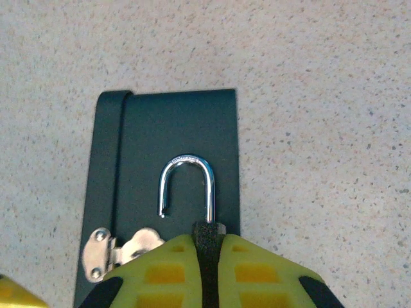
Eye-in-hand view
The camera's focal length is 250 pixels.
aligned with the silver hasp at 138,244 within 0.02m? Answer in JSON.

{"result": false}

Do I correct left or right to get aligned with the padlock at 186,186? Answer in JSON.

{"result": "left"}

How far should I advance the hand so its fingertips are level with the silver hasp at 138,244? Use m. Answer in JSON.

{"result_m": 0.016}

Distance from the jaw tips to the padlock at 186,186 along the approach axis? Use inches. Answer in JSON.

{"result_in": 1.2}

